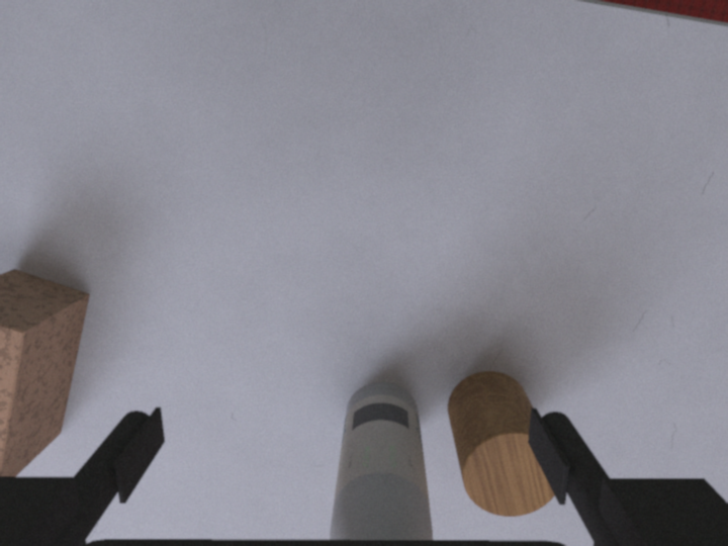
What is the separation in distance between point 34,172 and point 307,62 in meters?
0.154

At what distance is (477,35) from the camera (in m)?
0.246

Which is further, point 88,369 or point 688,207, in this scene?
point 88,369

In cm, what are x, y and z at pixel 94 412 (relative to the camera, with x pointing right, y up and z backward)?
(-16.0, -8.3, -30.9)

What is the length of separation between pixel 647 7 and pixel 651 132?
0.800 meters

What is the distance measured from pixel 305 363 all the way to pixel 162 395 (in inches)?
3.46

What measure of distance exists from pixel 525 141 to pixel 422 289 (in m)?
0.092

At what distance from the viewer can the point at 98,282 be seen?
287 millimetres

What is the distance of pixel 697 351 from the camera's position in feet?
0.934

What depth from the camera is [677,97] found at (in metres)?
0.250

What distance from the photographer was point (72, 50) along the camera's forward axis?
0.833 feet

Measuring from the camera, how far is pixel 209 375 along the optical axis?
0.984 feet

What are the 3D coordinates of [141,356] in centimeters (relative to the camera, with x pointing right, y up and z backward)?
(-12.8, -4.8, -29.8)

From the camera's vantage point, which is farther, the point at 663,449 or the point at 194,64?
the point at 663,449

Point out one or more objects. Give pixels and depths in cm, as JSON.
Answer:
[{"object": "cylinder", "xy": [496, 445], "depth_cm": 23.6}, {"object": "bottle", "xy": [381, 469], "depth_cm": 22.1}, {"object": "box", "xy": [35, 363], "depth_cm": 25.5}]

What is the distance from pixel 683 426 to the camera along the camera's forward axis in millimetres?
298

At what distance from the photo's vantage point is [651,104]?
251 mm
